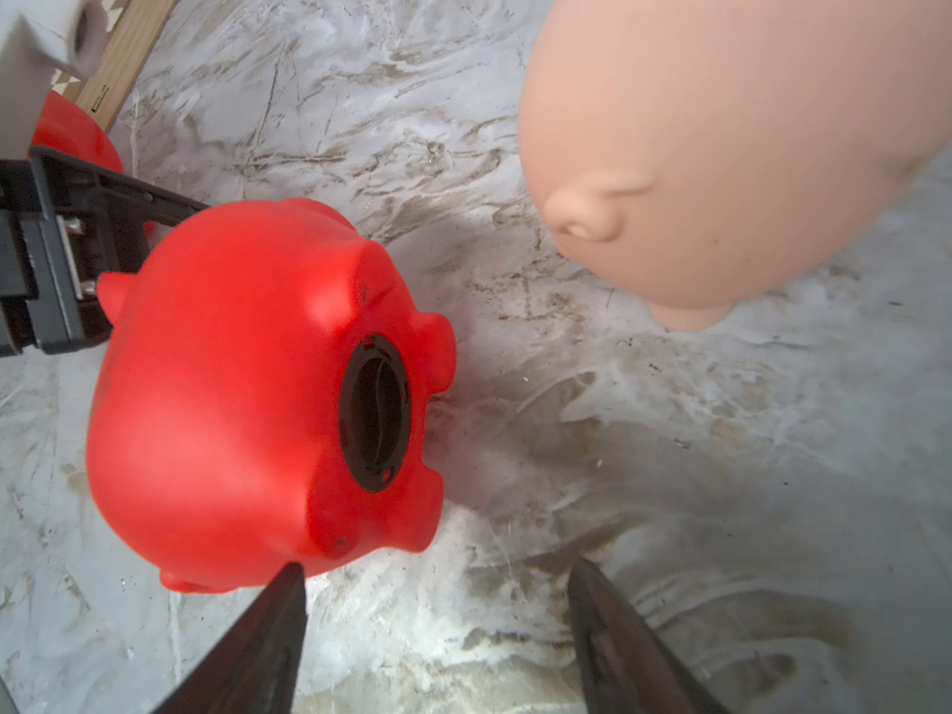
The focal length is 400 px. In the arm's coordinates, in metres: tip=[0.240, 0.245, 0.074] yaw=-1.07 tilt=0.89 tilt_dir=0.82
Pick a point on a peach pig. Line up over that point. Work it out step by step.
Peach pig: pixel (740, 143)
Where the gripper would land: (499, 561)
Offset right in the picture ≈ 0.072 m
Offset up in the picture ≈ 0.077 m
Picture right, in the arm's axes = (cos(yaw), sin(yaw)) = (cos(-1.07), sin(-1.07)) = (0.480, -0.877)
Picture up, in the arm's axes = (-sin(yaw), cos(yaw)) = (0.877, 0.480)
Move = offset right × picture right + offset up × picture up = 0.072 × (0.480, -0.877) + 0.077 × (0.877, 0.480) = (0.102, -0.026) m
Target = tip + move = (0.240, 0.245) + (0.102, -0.026) = (0.342, 0.219) m
Length of the move = √(0.102² + (-0.026)²) = 0.105 m
Lined up before the move (within 0.02 m)? 0.105 ≥ 0.02, so no
